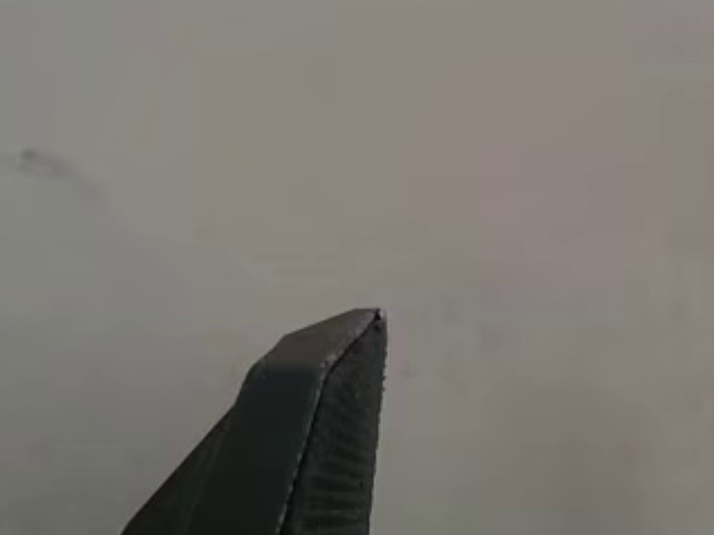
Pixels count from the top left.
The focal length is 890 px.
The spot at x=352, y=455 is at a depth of 8.8 cm.
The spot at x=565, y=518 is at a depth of 12.5 cm.
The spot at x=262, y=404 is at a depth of 7.6 cm.
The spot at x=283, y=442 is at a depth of 7.2 cm.
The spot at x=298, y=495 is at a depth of 6.9 cm.
